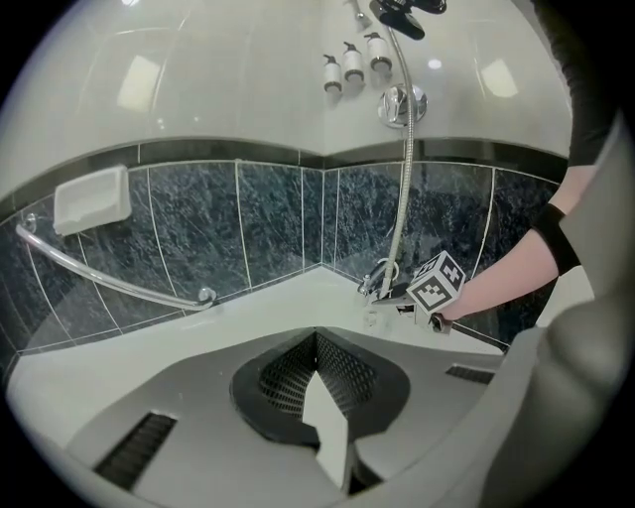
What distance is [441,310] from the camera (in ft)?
0.78

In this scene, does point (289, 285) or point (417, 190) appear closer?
point (417, 190)

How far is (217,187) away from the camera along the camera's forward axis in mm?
345

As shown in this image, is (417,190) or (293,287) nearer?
(417,190)

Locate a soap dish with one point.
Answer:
[91,197]

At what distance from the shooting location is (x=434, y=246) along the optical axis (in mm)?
334

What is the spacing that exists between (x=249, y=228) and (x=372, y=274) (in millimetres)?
390

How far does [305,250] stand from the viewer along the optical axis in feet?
2.02

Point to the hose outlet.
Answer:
(385, 292)

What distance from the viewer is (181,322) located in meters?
0.34

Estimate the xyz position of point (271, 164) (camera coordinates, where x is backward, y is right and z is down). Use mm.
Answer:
(-422, -133, -272)

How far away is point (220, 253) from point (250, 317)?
0.21 metres

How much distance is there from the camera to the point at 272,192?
455mm

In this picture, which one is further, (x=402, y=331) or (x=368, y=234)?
(x=368, y=234)

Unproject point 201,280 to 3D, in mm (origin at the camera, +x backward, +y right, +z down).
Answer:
(-377, -328, 86)

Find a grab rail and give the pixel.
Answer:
(108, 282)

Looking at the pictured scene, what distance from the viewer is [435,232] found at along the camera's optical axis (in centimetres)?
32.6

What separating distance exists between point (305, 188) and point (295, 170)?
0.08 metres

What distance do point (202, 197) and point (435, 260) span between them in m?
0.54

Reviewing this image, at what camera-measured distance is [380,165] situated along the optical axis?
39.1 cm
